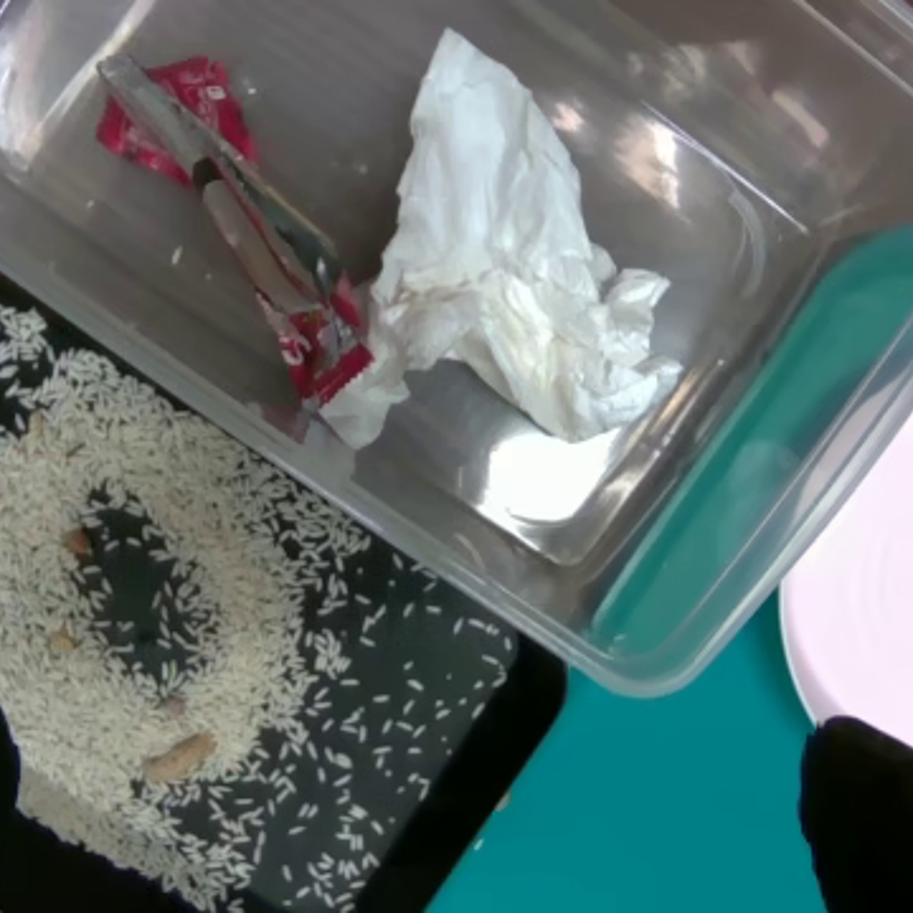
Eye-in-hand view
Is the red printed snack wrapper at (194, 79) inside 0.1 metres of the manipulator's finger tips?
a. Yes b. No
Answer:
b. No
